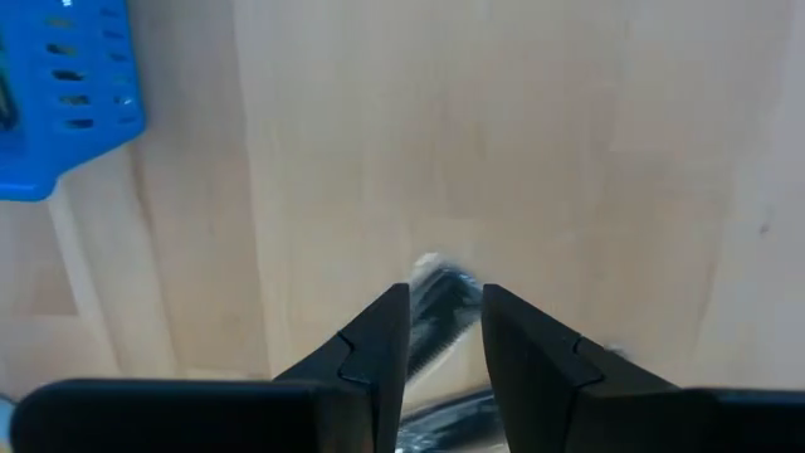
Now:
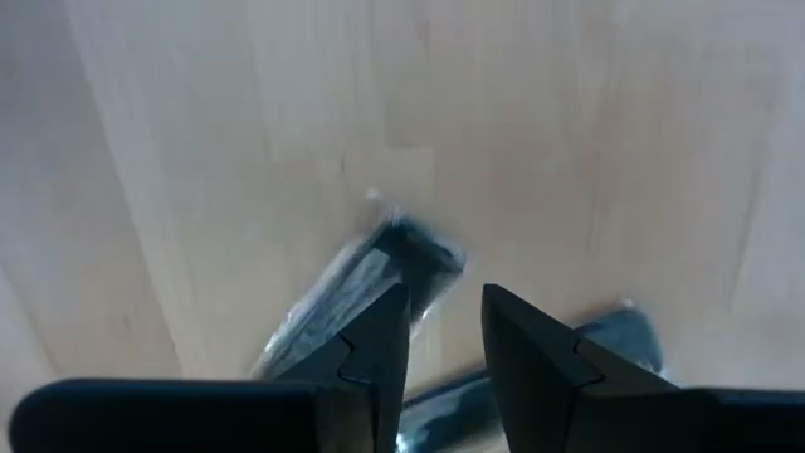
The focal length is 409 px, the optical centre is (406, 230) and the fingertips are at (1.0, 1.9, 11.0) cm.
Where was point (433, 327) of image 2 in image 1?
[463, 350]
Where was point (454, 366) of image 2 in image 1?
[481, 380]
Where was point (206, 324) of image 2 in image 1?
[294, 331]
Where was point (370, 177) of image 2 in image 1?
[428, 236]
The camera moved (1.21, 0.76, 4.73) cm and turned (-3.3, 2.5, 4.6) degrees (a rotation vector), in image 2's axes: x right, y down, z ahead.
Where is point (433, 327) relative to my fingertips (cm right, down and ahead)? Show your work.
In image 1: (463, 350)
Lens distortion: small
With the camera's turn undone = (463, 350) rotated by (3.3, -2.5, -4.6) degrees = (453, 320)
Disparity in x = 453 - 433 = 20 px
Pixels from centre = 453 - 406 = 47 px
Depth = (focal length * move right - pixels from centre * move ahead) / disparity = (409 * 1.21 - 47 * 4.73) / 20 = (494.89 - 222.31) / 20 = 272.58 / 20 = 13.6 cm
Right of the camera = (x - centre x) * depth / focal length = (433 - 406) * 13.6 / 409 = 0.9 cm
Down from the camera = (y - centre y) * depth / focal length = (327 - 230) * 13.6 / 409 = 3.2 cm
Offset = (right, down, depth) - fingertips = (0.9, 3.2, 13.6) - (1.0, 1.9, 11.0) = (-0.1, 1.3, 2.6) cm
Between the fingers? no
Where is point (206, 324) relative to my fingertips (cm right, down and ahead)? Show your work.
In image 1: (294, 331)
Lens distortion: small
With the camera's turn undone = (294, 331) rotated by (3.3, -2.5, -4.6) degrees = (284, 317)
Disparity in x = 284 - 206 = 78 px
Pixels from centre = 284 - 406 = -122 px
Depth = (focal length * move right - pixels from centre * move ahead) / disparity = (409 * 1.21 - (-122) * 4.73) / 78 = (494.89 - (-577.06)) / 78 = 1071.95 / 78 = 13.7 cm
Right of the camera = (x - centre x) * depth / focal length = (206 - 406) * 13.7 / 409 = -6.7 cm
Down from the camera = (y - centre y) * depth / focal length = (324 - 230) * 13.7 / 409 = 3.1 cm
Offset = (right, down, depth) - fingertips = (-6.7, 3.1, 13.7) - (1.0, 1.9, 11.0) = (-7.7, 1.2, 2.7) cm
Between the fingers? no
